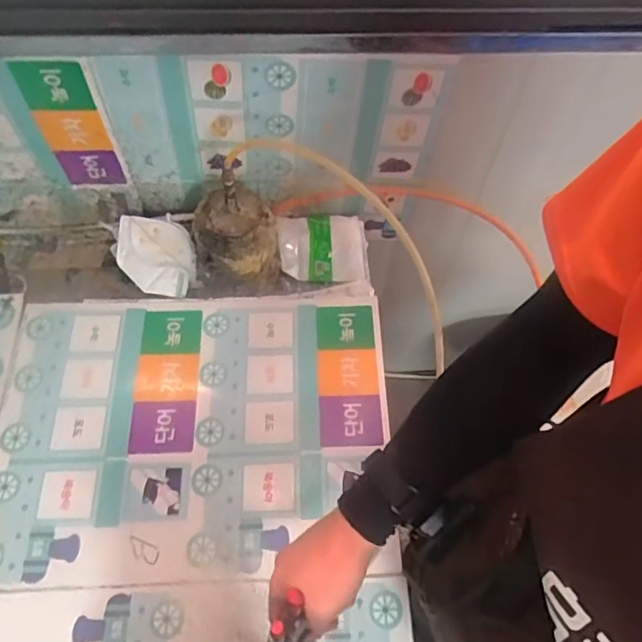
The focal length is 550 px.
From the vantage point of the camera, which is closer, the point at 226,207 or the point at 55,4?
the point at 55,4

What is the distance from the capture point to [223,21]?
63.5 cm

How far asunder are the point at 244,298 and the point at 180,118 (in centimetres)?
27.4

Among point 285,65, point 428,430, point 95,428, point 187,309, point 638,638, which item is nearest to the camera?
point 638,638

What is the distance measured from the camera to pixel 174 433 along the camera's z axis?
76.5 cm

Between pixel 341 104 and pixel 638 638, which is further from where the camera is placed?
pixel 341 104

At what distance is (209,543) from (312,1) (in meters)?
0.66

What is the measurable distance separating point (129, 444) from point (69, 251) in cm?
34.8

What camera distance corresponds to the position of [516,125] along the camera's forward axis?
0.79 metres

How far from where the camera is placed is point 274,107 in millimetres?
742

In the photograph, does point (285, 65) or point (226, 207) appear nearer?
point (285, 65)

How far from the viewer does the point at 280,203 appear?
92.2cm

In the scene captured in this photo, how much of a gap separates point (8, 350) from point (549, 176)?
2.802 feet

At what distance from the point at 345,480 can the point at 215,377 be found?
0.776 feet

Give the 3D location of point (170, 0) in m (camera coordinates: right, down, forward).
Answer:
(-0.167, -0.356, 0.608)

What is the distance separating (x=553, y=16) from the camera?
665 millimetres

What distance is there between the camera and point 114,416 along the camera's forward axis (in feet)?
2.53

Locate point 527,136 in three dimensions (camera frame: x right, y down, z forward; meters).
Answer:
(0.305, -0.273, 0.806)

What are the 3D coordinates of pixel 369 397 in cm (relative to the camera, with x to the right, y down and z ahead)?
(6.9, 11.0, 79.4)

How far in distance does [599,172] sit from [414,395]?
1.29 m

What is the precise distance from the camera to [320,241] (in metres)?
0.91

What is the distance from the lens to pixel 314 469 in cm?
74.4

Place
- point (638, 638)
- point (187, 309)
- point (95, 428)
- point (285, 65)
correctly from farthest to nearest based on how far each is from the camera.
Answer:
point (187, 309) > point (95, 428) > point (285, 65) > point (638, 638)
